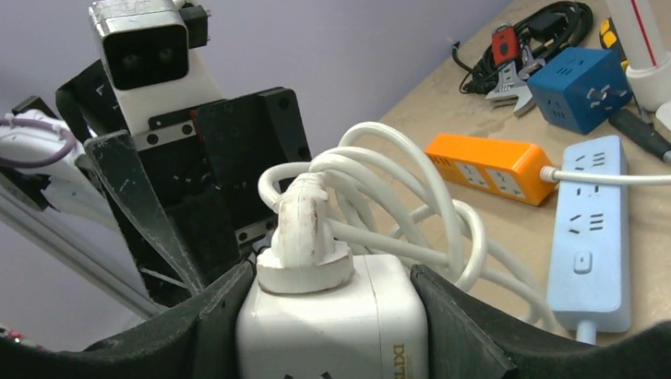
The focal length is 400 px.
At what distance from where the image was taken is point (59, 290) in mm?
758

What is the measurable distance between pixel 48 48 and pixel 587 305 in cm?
76.2

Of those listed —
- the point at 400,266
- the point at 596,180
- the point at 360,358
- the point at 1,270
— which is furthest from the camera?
the point at 1,270

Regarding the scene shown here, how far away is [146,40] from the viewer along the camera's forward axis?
20.1 centimetres

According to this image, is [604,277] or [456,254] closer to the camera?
[456,254]

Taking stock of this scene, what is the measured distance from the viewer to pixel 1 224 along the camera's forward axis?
70.0 cm

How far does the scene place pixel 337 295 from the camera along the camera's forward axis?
11.2cm

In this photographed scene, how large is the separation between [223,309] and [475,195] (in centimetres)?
38.3

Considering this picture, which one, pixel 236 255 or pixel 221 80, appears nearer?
pixel 236 255

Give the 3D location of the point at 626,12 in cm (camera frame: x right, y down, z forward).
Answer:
(22.6, -13.8, 30.8)

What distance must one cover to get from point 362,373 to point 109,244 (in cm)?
75.7

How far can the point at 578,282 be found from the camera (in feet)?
0.86

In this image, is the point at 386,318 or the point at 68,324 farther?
the point at 68,324

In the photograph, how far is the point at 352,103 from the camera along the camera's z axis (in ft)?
2.53

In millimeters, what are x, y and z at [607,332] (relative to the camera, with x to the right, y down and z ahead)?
(173, 91, 249)

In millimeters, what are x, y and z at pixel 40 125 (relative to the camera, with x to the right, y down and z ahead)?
(-311, -67, 421)

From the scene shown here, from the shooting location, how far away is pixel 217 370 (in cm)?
9.0

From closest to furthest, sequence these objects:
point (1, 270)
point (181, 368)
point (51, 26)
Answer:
1. point (181, 368)
2. point (51, 26)
3. point (1, 270)

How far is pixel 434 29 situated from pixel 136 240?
718 mm

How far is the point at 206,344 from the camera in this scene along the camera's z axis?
0.08 metres

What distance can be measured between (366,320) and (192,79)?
0.19 m

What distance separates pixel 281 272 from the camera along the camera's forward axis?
0.367 feet

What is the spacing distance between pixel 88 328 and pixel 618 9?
0.96 meters
